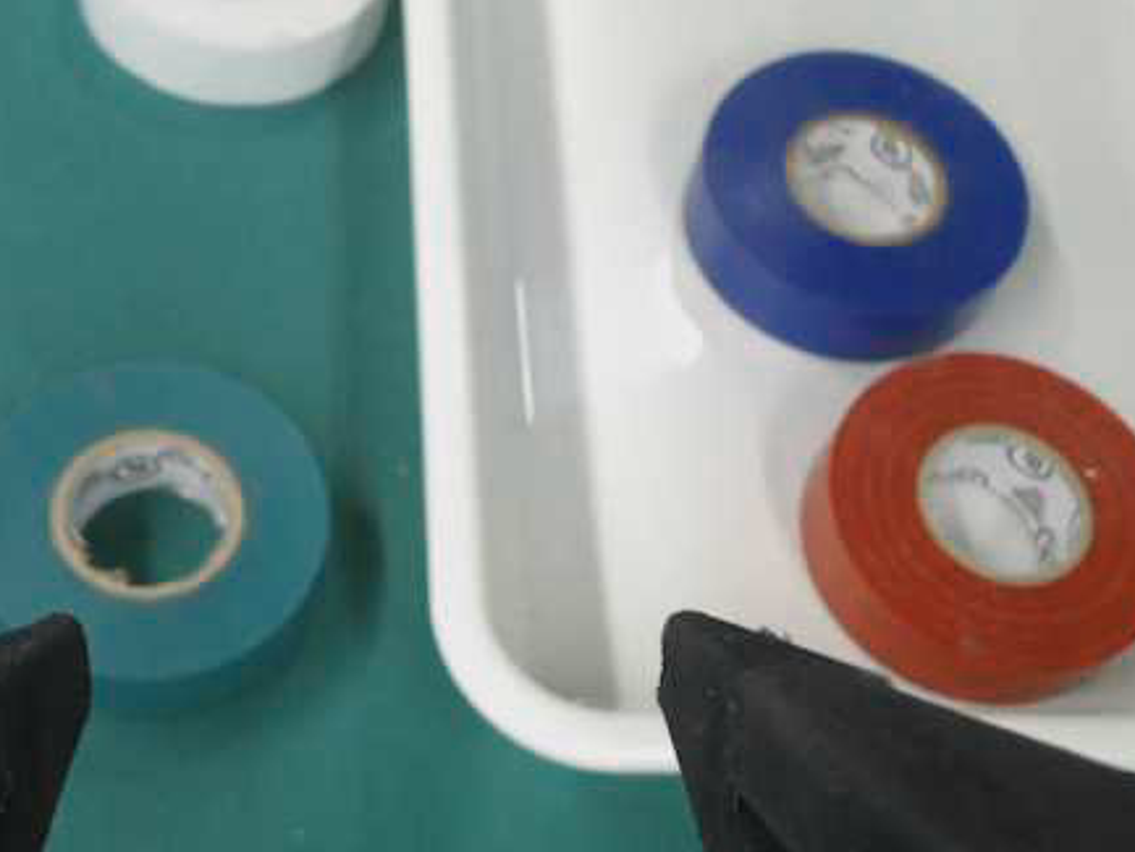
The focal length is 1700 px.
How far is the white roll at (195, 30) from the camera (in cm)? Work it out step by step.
Actual span ≈ 6.9 cm
Endpoints: (87, 30), (381, 30)
Apparent span = 381 - 87 = 294 px
Depth = focal length * actual span / apparent span = 1700 * 6.9 / 294 = 39.9 cm
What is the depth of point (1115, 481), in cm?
35.0
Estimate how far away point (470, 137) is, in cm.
36.5
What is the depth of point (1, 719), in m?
0.130
